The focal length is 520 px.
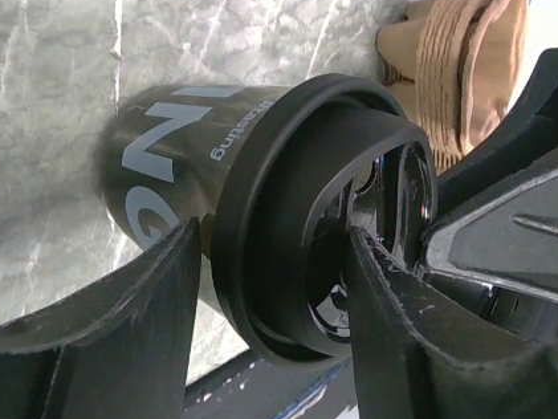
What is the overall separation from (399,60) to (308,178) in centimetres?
22.2

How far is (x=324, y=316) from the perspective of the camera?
143 millimetres

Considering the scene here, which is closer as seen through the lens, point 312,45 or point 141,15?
point 141,15

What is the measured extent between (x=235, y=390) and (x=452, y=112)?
0.21 meters

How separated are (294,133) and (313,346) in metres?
0.06

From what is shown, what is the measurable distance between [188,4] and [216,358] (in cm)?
18.8

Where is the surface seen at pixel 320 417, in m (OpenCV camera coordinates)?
(0.033, 0.165, 0.423)

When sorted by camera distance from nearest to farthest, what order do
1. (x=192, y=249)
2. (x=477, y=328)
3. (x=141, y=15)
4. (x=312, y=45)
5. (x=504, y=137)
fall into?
(x=477, y=328) < (x=192, y=249) < (x=141, y=15) < (x=504, y=137) < (x=312, y=45)

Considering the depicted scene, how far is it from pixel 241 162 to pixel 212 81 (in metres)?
0.11

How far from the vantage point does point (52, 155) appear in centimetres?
18.1

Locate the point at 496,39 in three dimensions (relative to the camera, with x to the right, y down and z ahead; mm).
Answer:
(149, -117, 343)

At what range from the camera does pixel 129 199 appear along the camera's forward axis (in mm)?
179

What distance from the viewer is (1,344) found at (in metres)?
0.07

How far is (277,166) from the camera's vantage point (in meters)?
0.13

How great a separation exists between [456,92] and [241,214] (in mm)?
214

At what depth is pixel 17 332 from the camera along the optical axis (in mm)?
75

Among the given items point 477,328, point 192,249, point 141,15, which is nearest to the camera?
point 477,328

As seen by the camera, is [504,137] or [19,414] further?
[504,137]

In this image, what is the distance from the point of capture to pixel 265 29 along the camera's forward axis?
24.6 centimetres

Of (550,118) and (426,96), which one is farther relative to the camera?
(426,96)

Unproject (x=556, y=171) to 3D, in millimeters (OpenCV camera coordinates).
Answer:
(93, -13, 169)

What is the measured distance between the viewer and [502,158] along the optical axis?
0.21 m

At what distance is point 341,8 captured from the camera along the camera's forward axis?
292 millimetres
